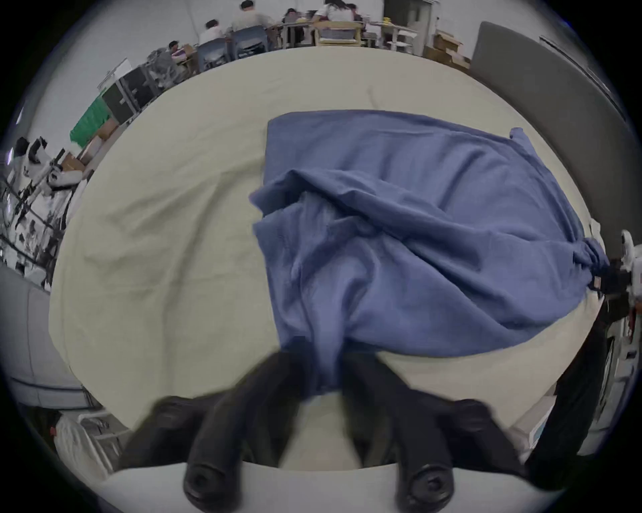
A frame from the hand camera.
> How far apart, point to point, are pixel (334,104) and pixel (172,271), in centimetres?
33.4 centimetres
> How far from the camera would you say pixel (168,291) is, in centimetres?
14.4 centimetres
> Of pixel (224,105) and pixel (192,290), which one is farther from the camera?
pixel (224,105)
